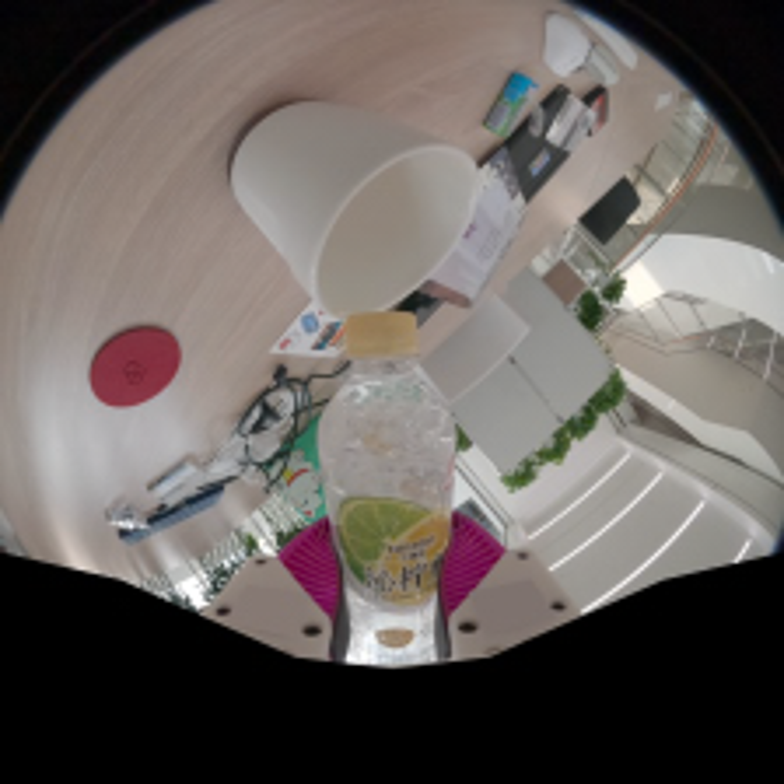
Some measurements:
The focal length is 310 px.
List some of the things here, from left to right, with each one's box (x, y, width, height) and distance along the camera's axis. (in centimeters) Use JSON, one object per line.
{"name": "white cup", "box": [231, 102, 249, 216], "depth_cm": 14.5}
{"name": "black cable", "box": [234, 360, 116, 134], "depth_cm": 44.3}
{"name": "white paper card", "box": [270, 301, 73, 56], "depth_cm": 36.5}
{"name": "white paper card", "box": [430, 147, 95, 154], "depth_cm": 37.3}
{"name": "green plant", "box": [500, 371, 126, 123], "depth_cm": 247.6}
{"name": "green plant", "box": [578, 290, 28, 42], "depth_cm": 259.1}
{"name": "black monitor", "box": [581, 178, 59, 67], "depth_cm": 97.2}
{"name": "green plant", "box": [602, 276, 24, 28], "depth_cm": 239.7}

